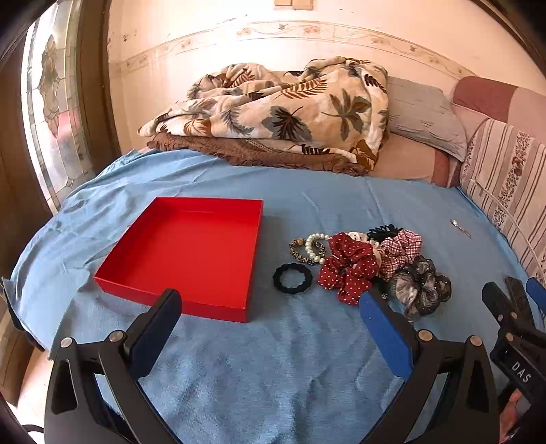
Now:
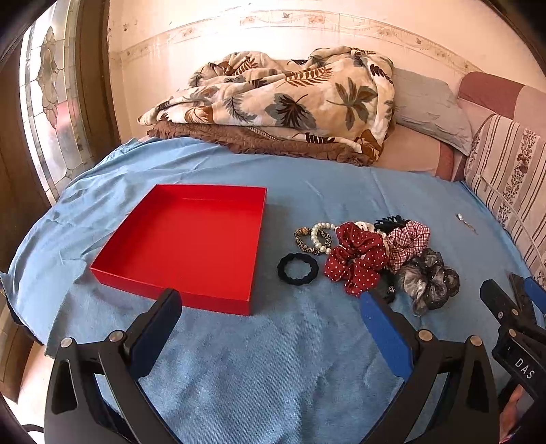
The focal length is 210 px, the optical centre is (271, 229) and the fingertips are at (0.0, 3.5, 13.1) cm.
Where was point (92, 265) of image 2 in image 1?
[96, 274]
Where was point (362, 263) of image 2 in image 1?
[354, 272]
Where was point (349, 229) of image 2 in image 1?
[341, 240]
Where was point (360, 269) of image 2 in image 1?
[352, 278]
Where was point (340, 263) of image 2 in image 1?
[333, 273]
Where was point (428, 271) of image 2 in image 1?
[420, 278]
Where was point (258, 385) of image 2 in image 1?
[254, 387]
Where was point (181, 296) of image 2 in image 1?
[181, 297]
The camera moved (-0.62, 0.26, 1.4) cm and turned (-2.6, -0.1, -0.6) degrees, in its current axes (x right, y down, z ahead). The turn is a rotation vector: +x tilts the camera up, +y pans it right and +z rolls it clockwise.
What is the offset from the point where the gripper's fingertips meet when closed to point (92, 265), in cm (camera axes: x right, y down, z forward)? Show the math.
Same point in image 1: (96, 274)
Lens distortion: too large to triangulate
Depth ≈ 21.3 cm
Right of the camera ≈ -25.3 cm
Down from the camera ≈ 5.1 cm
Offset = (right, down, depth) − fingertips = (-25.3, 5.1, 21.3) − (0.0, 3.5, 13.1) = (-25.3, 1.6, 8.2) cm
If I closed now, would that point be between the fingertips? no
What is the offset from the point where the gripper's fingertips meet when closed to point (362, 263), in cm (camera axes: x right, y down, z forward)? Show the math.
Same point in image 1: (354, 272)
Lens distortion: small
With the camera's turn undone = (354, 272) rotated by (2.6, 0.1, 0.6) degrees = (353, 263)
Parallax in x = 353 − 362 = -9 px, too small to triangulate
Depth ≈ 23.4 cm
Right of the camera ≈ 11.0 cm
Down from the camera ≈ 4.1 cm
Offset = (right, down, depth) − fingertips = (11.0, 4.1, 23.4) − (0.0, 3.5, 13.1) = (11.0, 0.6, 10.3) cm
If I closed now, would that point be between the fingertips? no
